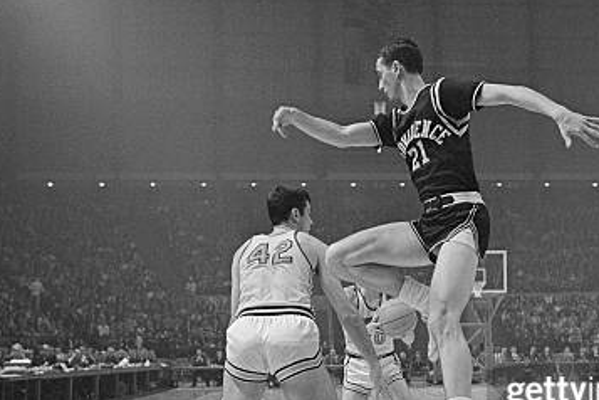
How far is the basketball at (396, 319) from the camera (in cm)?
489.5
